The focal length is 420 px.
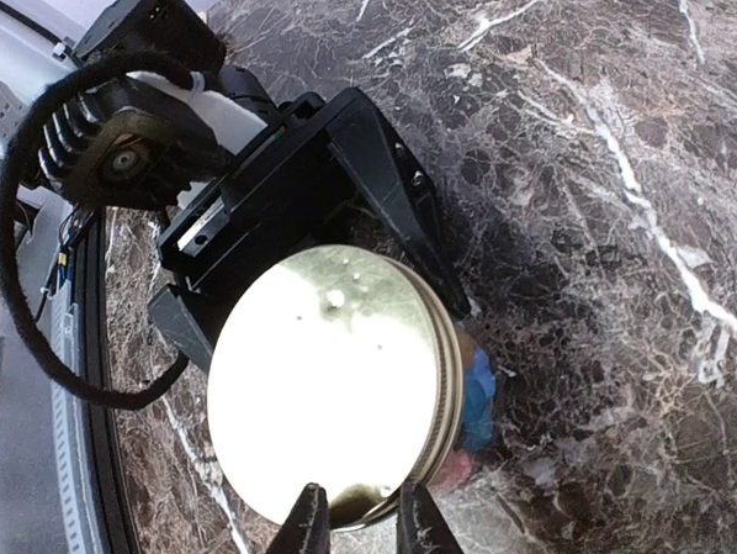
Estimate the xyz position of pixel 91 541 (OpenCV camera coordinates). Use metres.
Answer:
(-0.214, 0.203, 0.233)

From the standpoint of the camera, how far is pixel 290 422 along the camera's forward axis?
0.109 m

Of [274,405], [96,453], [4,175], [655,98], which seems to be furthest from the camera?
[96,453]

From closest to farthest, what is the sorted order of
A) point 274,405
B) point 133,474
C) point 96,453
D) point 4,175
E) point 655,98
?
point 4,175
point 274,405
point 655,98
point 133,474
point 96,453

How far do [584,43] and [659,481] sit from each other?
203mm

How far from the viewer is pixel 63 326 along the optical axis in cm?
36.6

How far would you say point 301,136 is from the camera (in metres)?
0.151

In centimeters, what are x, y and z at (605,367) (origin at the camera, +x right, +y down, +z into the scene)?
(8.4, 3.1, 13.1)

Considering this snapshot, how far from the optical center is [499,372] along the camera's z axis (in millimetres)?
150

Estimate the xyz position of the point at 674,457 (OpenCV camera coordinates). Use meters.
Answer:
(0.103, 0.059, 0.107)

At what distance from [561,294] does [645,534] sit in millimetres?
94

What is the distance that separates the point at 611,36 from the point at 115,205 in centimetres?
23.8

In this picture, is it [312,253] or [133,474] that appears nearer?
[312,253]

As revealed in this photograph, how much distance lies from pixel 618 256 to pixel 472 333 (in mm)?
65

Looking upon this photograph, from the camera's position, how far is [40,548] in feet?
0.903

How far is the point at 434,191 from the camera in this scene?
6.89 inches

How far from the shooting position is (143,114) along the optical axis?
9.6cm

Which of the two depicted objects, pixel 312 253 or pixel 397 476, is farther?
pixel 312 253

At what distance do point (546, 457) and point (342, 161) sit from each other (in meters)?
0.127

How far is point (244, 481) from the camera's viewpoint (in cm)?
10.9

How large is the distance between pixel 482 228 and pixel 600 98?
88 millimetres

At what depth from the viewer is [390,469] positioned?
0.091 metres

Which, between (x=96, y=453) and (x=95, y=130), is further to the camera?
(x=96, y=453)
